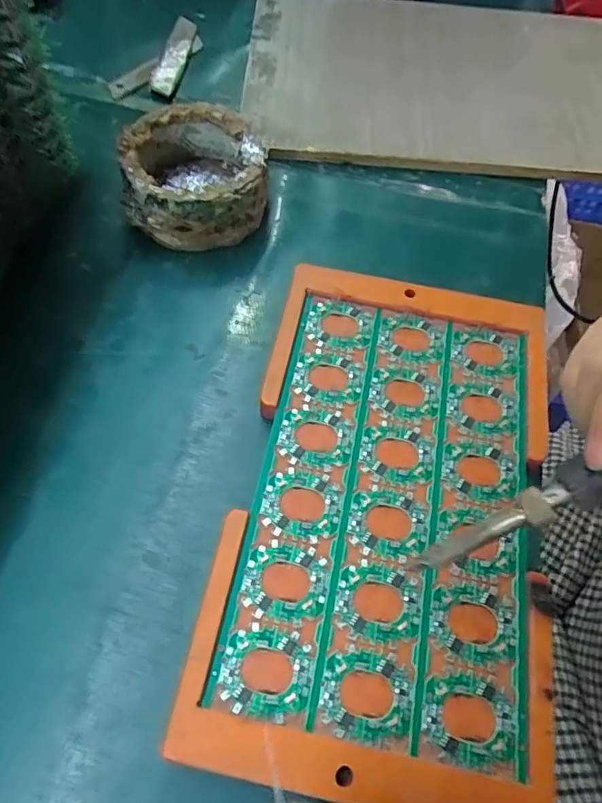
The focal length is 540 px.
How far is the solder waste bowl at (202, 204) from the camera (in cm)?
32.4
